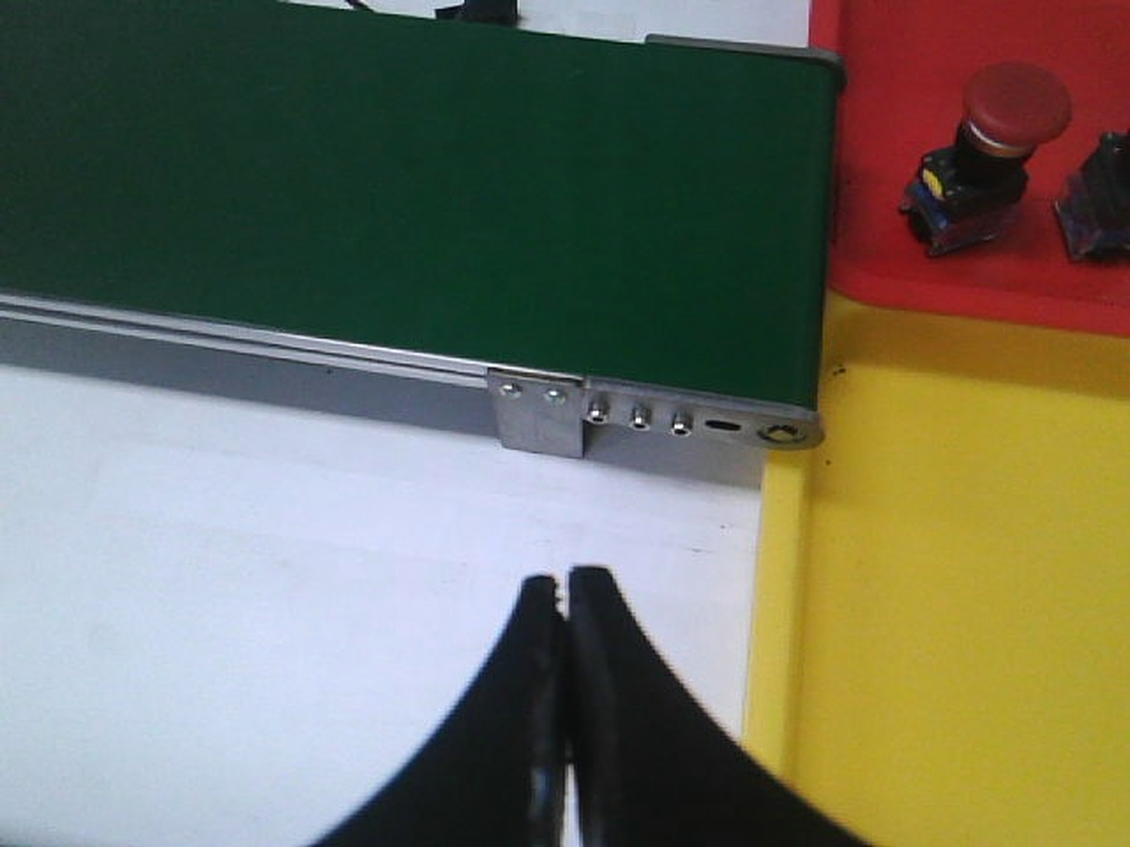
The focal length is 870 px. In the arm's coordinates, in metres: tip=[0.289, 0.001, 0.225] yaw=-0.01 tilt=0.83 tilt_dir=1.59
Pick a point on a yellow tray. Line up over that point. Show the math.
Yellow tray: at (963, 584)
Where the gripper would land: (605, 768)
Gap right in the picture: about 0.133 m
Gap up in the picture: about 0.060 m
Picture right, in the arm's axes = (cos(yaw), sin(yaw)) = (cos(-0.01), sin(-0.01)) = (1.000, -0.010)
Picture up, in the arm's axes = (-sin(yaw), cos(yaw)) = (0.010, 1.000)
Move = gap right * picture right + gap up * picture up = 0.133 * (1.000, -0.010) + 0.060 * (0.010, 1.000) = (0.134, 0.059) m
New position = tip + move = (0.289, 0.001) + (0.134, 0.059) = (0.423, 0.060) m
Distance to move = sqrt(0.134^2 + 0.059^2) = 0.146 m
Lined up to begin with (within 0.02 m)? 0.146 >= 0.02, so no
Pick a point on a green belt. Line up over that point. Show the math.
Green belt: at (408, 196)
Where the gripper would land: (605, 768)
Gap right in the picture: about -0.063 m
Gap up in the picture: about 0.188 m
Picture right, in the arm's axes = (cos(yaw), sin(yaw)) = (cos(-0.01), sin(-0.01)) = (1.000, -0.010)
Picture up, in the arm's axes = (-sin(yaw), cos(yaw)) = (0.010, 1.000)
Move = gap right * picture right + gap up * picture up = -0.063 * (1.000, -0.010) + 0.188 * (0.010, 1.000) = (-0.061, 0.189) m
New position = tip + move = (0.289, 0.001) + (-0.061, 0.189) = (0.228, 0.190) m
Distance to move = sqrt((-0.061)^2 + 0.189^2) = 0.199 m
Lined up to begin with (within 0.02 m)? 0.199 >= 0.02, so no
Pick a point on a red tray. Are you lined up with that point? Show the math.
Red tray: at (919, 265)
Where the gripper would land: (605, 768)
Gap right in the picture: about 0.143 m
Gap up in the picture: about 0.197 m
Picture right, in the arm's axes = (cos(yaw), sin(yaw)) = (cos(-0.01), sin(-0.01)) = (1.000, -0.010)
Picture up, in the arm's axes = (-sin(yaw), cos(yaw)) = (0.010, 1.000)
Move = gap right * picture right + gap up * picture up = 0.143 * (1.000, -0.010) + 0.197 * (0.010, 1.000) = (0.145, 0.196) m
New position = tip + move = (0.289, 0.001) + (0.145, 0.196) = (0.434, 0.197) m
Distance to move = sqrt(0.145^2 + 0.196^2) = 0.244 m
Lined up (within 0.02 m)? 0.244 >= 0.02, so no
